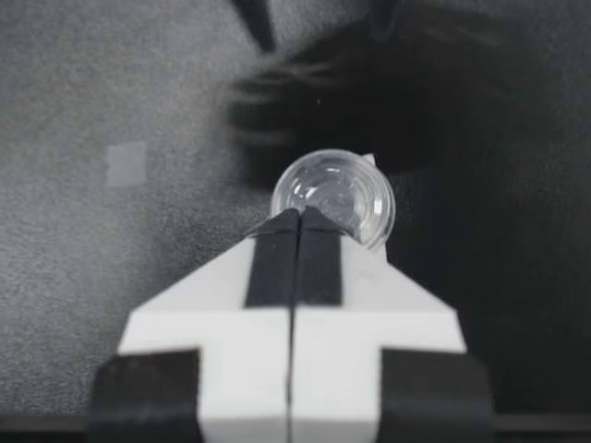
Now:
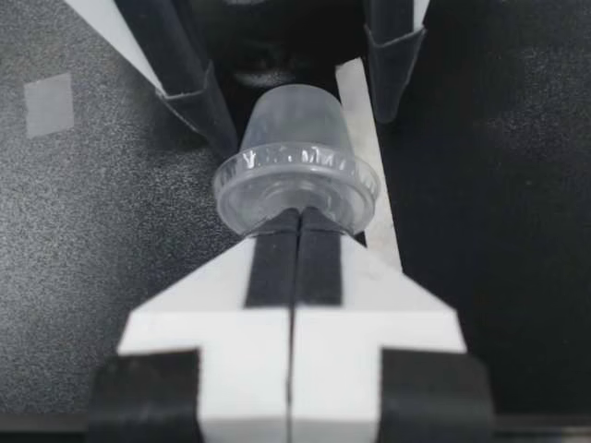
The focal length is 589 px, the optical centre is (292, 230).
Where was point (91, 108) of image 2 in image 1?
[162, 167]
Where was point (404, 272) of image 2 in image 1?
hidden
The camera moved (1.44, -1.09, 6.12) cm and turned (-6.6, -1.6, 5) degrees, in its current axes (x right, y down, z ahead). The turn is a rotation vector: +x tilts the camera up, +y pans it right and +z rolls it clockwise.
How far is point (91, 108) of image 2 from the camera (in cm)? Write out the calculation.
In image 1: (162, 167)
Lens distortion: small
Corrected for the turn = (162, 167) rotated by (6.6, 1.6, -5) degrees = (169, 109)
Disparity in x = 169 - 91 = 78 px
Pixels from centre = 169 - 292 = -123 px
Depth = (focal length * move right - pixels from centre * move ahead) / disparity = (589 * 1.44 - (-123) * 6.12) / 78 = (848.16 - (-752.76)) / 78 = 1600.92 / 78 = 20.5 cm
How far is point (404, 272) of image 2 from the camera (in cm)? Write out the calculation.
In image 1: hidden, so can't triangulate
Depth by eye ~ 18.1 cm
